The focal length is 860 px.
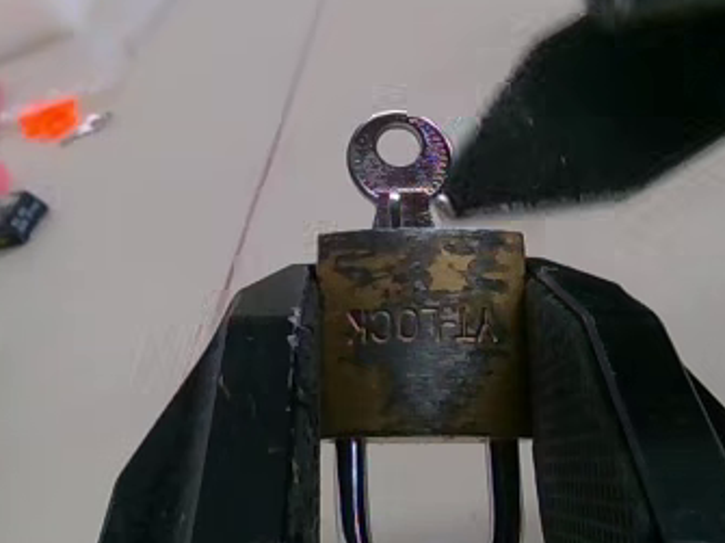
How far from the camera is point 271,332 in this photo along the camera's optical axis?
0.076m

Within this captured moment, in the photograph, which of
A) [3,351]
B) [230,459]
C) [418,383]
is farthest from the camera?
[3,351]

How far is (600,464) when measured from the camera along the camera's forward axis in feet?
0.229

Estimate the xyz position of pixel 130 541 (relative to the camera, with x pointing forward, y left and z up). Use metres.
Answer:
(0.062, 0.017, -0.019)

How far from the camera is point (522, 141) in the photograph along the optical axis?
102 millimetres

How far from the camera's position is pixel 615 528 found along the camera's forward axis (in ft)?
0.219

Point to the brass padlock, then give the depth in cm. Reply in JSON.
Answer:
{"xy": [420, 336], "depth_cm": 9.4}

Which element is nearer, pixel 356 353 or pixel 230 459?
pixel 230 459

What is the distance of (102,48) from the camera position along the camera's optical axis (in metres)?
0.528

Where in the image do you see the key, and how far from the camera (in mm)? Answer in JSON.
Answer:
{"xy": [399, 163], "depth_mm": 105}

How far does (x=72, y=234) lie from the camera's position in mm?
379

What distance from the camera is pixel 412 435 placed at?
0.305 feet

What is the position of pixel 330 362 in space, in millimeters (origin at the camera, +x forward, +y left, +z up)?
(94, 4, -10)

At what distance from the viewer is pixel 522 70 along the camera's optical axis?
4.12 inches

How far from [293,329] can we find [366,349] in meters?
0.019

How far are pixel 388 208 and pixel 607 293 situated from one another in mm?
30

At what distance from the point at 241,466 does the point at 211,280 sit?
10.16 inches

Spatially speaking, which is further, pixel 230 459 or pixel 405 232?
pixel 405 232
